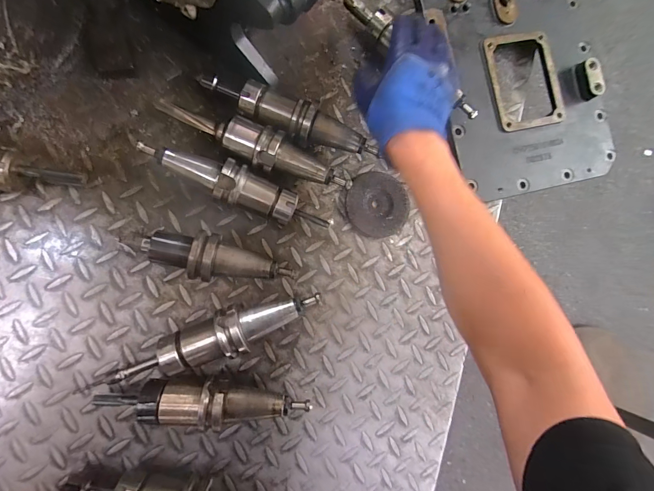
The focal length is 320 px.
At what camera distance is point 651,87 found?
0.948 meters

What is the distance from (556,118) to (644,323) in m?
0.803

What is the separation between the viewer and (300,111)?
1.328 ft

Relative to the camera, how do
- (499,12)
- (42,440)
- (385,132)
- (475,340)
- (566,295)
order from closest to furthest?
(475,340) → (385,132) → (42,440) → (499,12) → (566,295)

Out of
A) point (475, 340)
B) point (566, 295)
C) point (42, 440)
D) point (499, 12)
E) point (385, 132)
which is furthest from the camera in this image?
point (566, 295)

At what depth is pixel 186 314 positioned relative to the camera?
41.8 centimetres

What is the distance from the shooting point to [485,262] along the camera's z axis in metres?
0.285

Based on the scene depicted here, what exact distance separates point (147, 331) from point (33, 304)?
0.430 ft

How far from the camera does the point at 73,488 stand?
359mm

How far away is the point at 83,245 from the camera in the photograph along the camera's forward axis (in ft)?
1.323

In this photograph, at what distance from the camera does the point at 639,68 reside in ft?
3.134

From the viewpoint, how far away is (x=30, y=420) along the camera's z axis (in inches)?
15.05

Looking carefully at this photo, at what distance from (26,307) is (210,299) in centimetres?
20.8

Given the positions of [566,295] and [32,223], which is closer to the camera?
[32,223]

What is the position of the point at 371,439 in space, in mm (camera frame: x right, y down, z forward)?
(62, 269, 450)

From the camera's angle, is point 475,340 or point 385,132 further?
point 385,132

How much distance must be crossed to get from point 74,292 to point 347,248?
1.144ft

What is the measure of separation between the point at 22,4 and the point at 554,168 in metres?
0.698

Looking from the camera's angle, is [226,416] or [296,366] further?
[296,366]

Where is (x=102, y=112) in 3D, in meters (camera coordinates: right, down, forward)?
(-0.287, -0.170, 0.415)

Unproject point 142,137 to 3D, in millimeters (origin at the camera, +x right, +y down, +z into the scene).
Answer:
(-240, -141, 422)

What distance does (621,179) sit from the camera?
3.102 ft

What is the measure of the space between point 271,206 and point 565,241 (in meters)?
0.895
